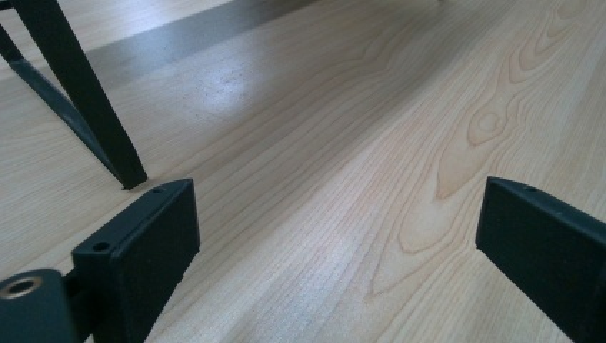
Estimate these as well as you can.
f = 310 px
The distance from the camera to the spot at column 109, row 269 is 5.0cm.
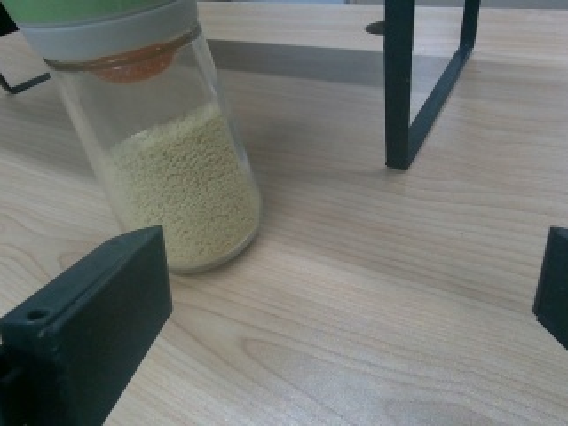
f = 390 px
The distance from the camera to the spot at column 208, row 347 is 11.6cm.
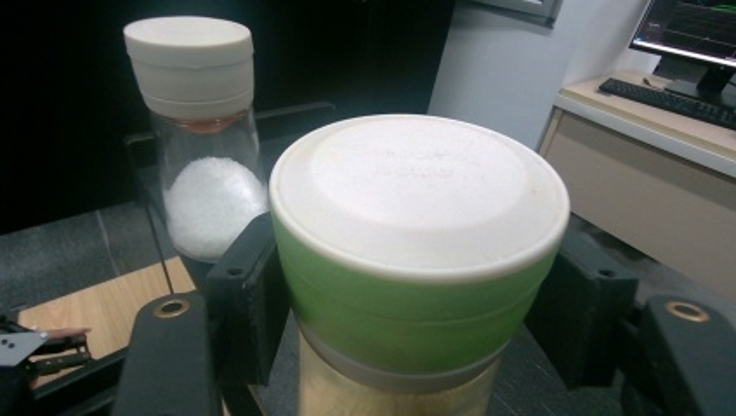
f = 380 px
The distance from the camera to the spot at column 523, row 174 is 7.8cm.
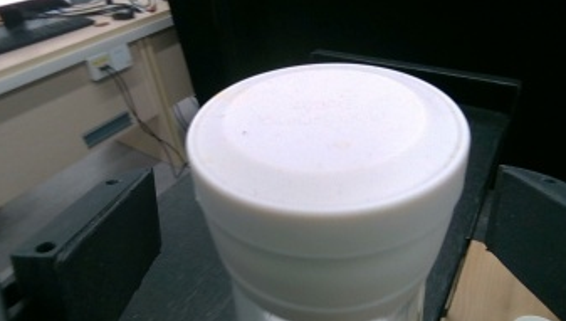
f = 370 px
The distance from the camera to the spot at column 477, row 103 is 30.5cm.
